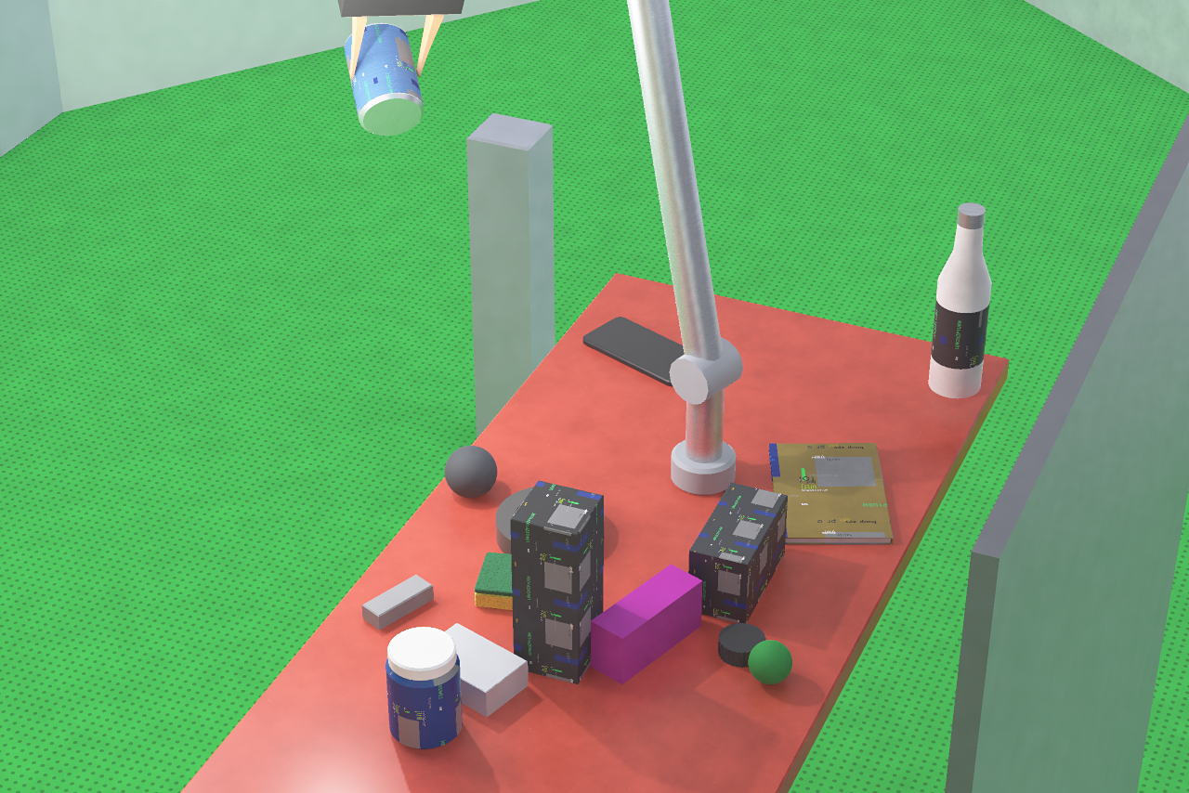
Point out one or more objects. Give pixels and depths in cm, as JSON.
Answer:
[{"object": "can", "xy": [385, 81], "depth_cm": 262.3}, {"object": "book", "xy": [831, 493], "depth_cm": 254.2}]

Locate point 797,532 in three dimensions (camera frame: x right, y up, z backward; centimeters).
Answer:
(21.3, -14.3, -248.3)

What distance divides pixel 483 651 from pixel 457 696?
0.305 feet

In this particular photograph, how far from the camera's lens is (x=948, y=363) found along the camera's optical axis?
2.690 meters

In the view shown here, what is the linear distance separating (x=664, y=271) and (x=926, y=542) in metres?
0.978

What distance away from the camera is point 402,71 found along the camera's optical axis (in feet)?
8.653

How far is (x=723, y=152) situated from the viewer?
5077 millimetres

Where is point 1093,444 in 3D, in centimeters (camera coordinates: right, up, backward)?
(40.9, -3.9, -193.5)

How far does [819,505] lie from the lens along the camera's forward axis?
2.523 meters

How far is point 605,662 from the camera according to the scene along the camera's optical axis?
7.536 ft

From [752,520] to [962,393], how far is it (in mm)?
435

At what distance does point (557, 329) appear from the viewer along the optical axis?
4478 millimetres

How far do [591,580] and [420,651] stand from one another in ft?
0.617

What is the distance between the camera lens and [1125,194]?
492.0cm

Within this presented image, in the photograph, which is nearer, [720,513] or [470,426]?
[720,513]

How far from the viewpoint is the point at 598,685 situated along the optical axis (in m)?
2.292

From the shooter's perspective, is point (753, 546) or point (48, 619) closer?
point (753, 546)

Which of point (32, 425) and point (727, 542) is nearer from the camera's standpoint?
point (727, 542)
